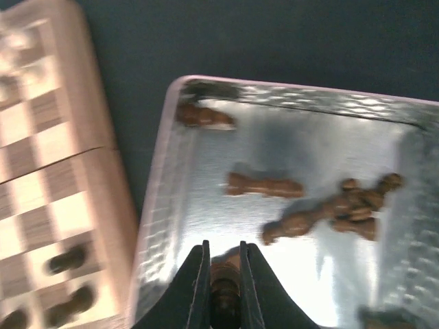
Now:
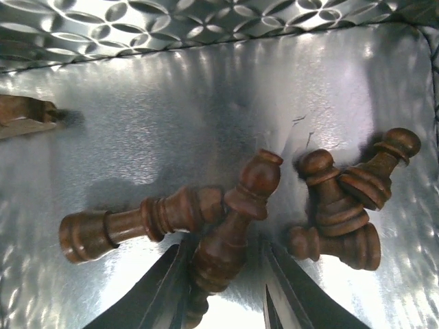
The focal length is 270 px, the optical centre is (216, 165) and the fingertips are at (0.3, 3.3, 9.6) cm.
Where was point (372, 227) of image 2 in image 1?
[373, 220]
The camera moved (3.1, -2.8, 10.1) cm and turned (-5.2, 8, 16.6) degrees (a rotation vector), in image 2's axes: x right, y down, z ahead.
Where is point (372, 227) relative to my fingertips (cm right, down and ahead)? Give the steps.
In image 1: (373, 220)
Lens distortion: small
Without the rotation = (373, 220) rotated by (5.2, -8, -16.6) degrees = (331, 154)
Disparity in y = 154 - 227 = -73 px
Pixels from centre = 154 - 165 = -11 px
Depth = (focal length * move down - pixels from centre * move ahead) / disparity = (270 * (-2.8) - (-11) * 10.1) / (-73) = (-756 - (-111.1)) / (-73) = -644.9 / (-73) = 8.8 cm
Right of the camera = (x - centre x) * depth / focal length = (372 - 216) * 8.8 / 270 = 5.1 cm
Down from the camera = (y - centre y) * depth / focal length = (227 - 165) * 8.8 / 270 = 2.0 cm
From the fingertips = (right, down, depth) - fingertips = (5.1, 2.0, 8.8) - (0.3, 3.3, 9.6) = (4.8, -1.3, -0.8) cm
Between the fingers? maybe
